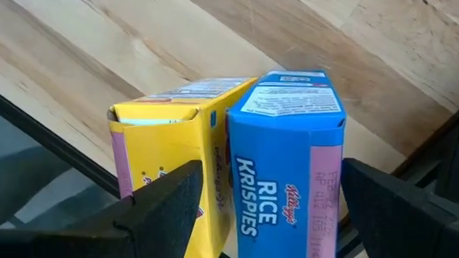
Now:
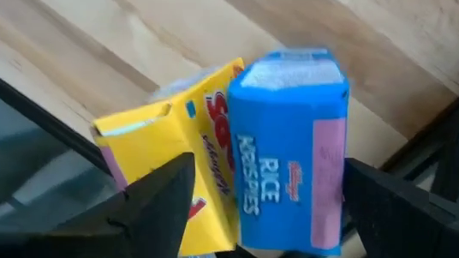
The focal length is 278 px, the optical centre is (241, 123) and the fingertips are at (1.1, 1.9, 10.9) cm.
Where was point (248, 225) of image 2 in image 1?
[246, 245]
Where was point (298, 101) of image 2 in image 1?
[296, 128]
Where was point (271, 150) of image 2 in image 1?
[270, 174]
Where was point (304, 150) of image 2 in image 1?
[301, 175]
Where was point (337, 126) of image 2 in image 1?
[334, 152]
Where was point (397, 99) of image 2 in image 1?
[394, 117]
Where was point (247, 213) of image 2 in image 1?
[245, 233]
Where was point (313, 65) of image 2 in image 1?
[311, 91]
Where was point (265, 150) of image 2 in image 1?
[263, 174]
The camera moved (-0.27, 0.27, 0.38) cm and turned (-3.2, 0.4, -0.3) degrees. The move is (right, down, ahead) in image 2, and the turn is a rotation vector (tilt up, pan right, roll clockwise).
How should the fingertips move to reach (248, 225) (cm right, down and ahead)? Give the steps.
Match in image 1: (246, 245)
Lens distortion: small
Corrected for the turn = (246, 245) rotated by (3.2, -0.4, 0.3) degrees = (243, 227)
Parallax in x = 243 - 248 = -5 px, too small to triangulate
Depth ≈ 11.6 cm
Right of the camera = (x - centre x) × depth / focal length = (248 - 241) × 11.6 / 278 = 0.3 cm
Down from the camera = (y - centre y) × depth / focal length = (225 - 123) × 11.6 / 278 = 4.3 cm
From the fingertips = (right, down, depth) - fingertips = (0.3, 4.3, 11.6) - (1.1, 1.9, 10.9) = (-0.8, 2.4, 0.7) cm
Would closing now pinch that exact spot? no
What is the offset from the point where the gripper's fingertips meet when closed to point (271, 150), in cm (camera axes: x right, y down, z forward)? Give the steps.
Match in image 1: (270, 174)
Lens distortion: small
Corrected for the turn = (270, 174) rotated by (3.2, -0.4, 0.3) degrees = (268, 158)
Parallax in y = 158 - 150 = 8 px, too small to triangulate
Depth ≈ 10.2 cm
Right of the camera = (x - centre x) × depth / focal length = (271 - 241) × 10.2 / 278 = 1.1 cm
Down from the camera = (y - centre y) × depth / focal length = (150 - 123) × 10.2 / 278 = 1.0 cm
From the fingertips = (right, down, depth) - fingertips = (1.1, 1.0, 10.2) - (1.1, 1.9, 10.9) = (0.0, -0.9, -0.7) cm
Would closing now pinch that exact spot? maybe
